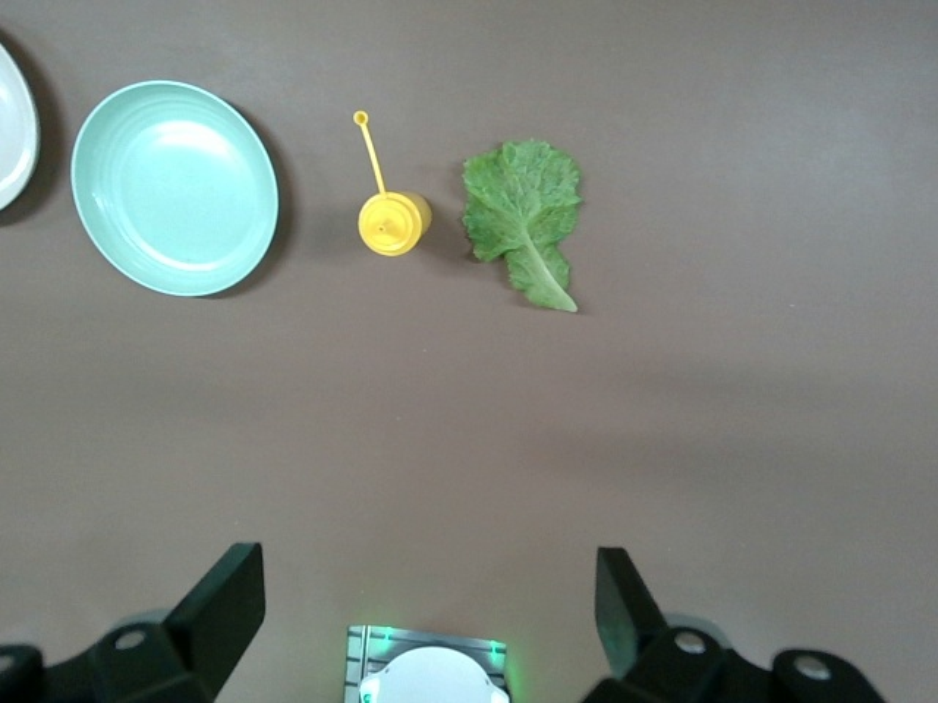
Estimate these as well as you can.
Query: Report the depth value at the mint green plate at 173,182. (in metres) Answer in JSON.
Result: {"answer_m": 0.556}
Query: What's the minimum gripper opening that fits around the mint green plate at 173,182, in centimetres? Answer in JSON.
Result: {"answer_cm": 20.0}
